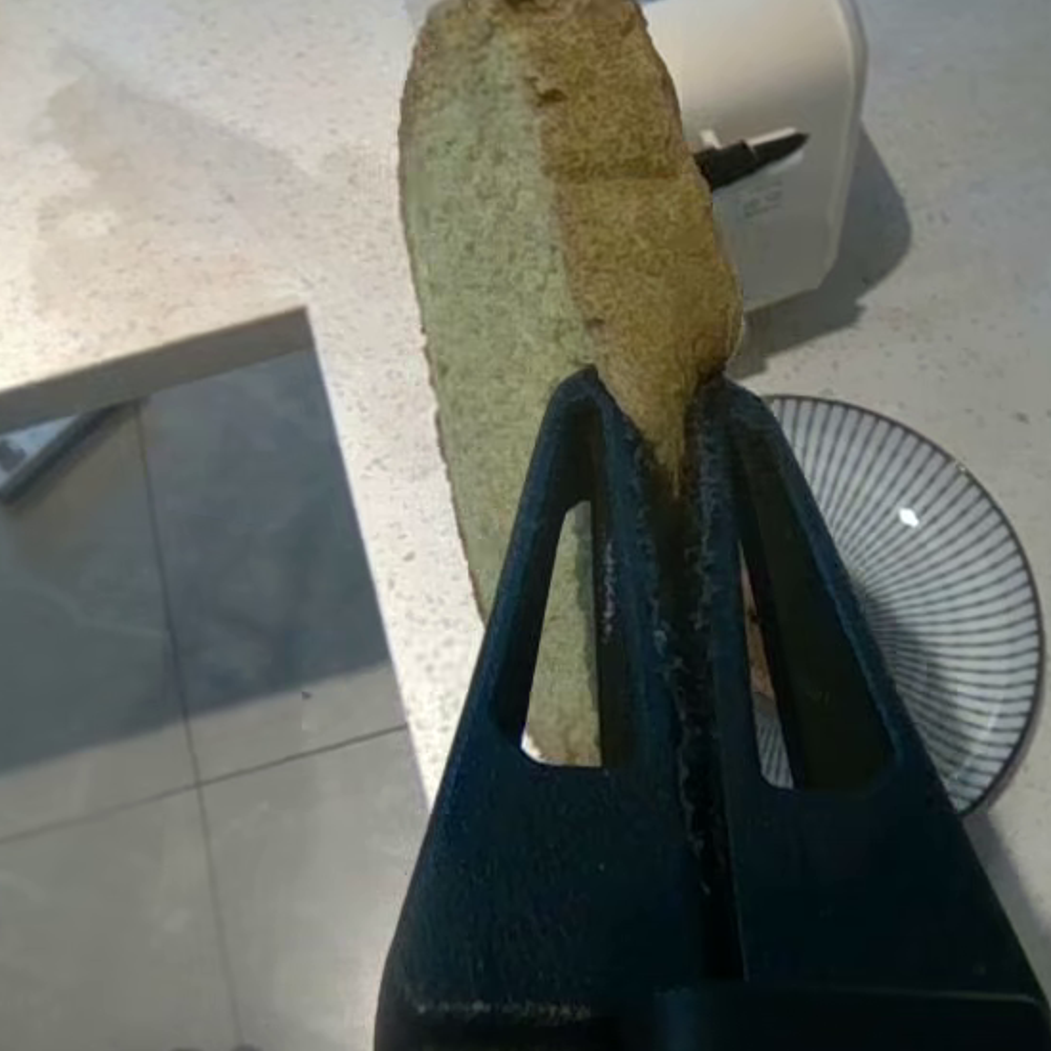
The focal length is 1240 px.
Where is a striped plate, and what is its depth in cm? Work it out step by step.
Pixel: (916, 522)
Edges: (864, 409), (1019, 754)
Size in pixels = sqrt((1019 - 864)^2 + (754 - 409)^2) = 378 px
Physical size ≈ 14.1 cm
Depth = focal length * physical size / size in pixels = 1240 * 14.1 / 378 = 46.3 cm
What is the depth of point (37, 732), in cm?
133.1
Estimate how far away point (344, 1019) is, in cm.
119.6
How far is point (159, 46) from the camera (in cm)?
62.1
